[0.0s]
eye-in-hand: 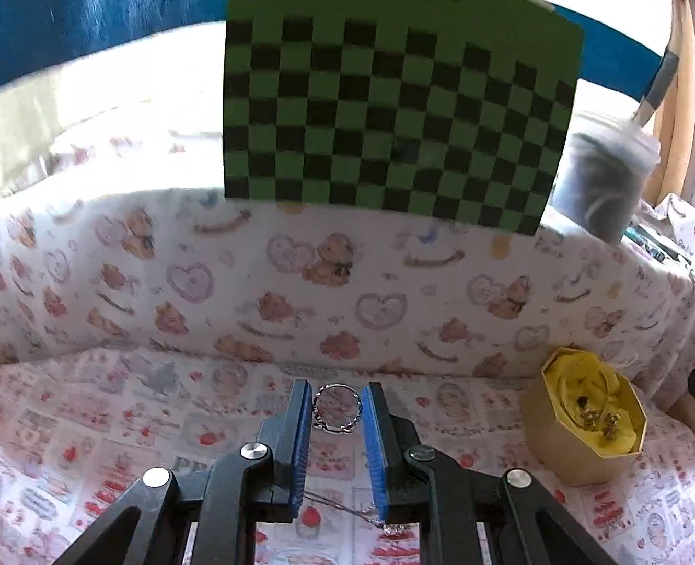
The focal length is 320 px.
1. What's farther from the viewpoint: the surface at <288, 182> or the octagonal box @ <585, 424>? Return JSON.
{"answer": "octagonal box @ <585, 424>"}
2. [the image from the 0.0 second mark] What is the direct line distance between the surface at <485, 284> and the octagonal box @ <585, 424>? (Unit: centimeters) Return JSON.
{"answer_cm": 15.8}
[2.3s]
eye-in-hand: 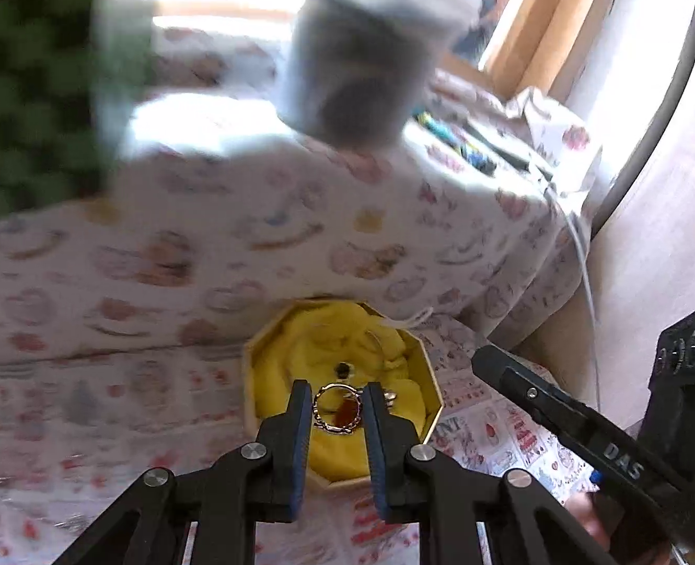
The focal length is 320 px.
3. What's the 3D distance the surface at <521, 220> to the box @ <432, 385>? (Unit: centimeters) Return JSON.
{"answer_cm": 14.3}
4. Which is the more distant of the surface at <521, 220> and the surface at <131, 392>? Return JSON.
{"answer": "surface at <521, 220>"}
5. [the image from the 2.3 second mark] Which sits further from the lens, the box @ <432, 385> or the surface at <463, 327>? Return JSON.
{"answer": "surface at <463, 327>"}
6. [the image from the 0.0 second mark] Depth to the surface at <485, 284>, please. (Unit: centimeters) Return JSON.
{"answer_cm": 20.5}
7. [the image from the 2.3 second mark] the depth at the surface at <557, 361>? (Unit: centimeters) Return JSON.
{"answer_cm": 32.6}
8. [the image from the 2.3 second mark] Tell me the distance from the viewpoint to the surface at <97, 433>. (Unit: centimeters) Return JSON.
{"answer_cm": 13.7}
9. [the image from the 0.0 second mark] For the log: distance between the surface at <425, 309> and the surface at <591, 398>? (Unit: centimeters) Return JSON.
{"answer_cm": 19.2}
